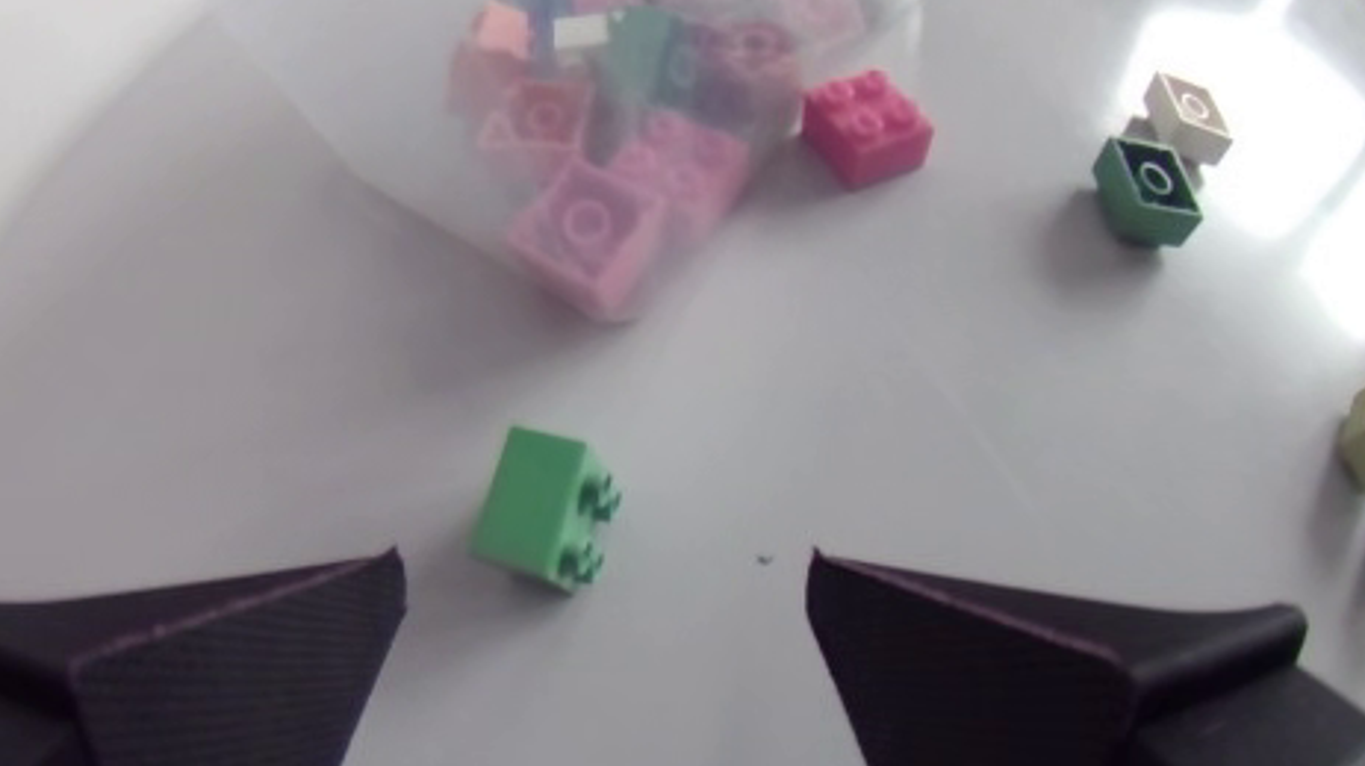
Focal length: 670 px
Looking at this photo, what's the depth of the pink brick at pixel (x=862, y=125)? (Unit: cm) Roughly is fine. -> Maybe 18 cm.
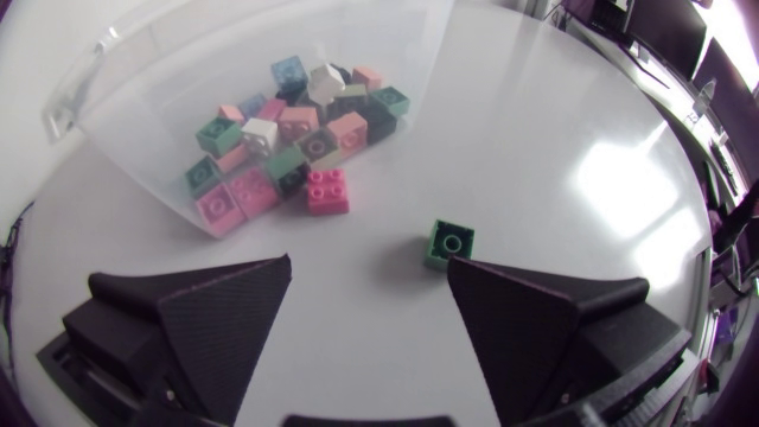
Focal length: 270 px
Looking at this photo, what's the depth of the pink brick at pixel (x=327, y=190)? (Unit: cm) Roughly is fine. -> Maybe 21 cm.
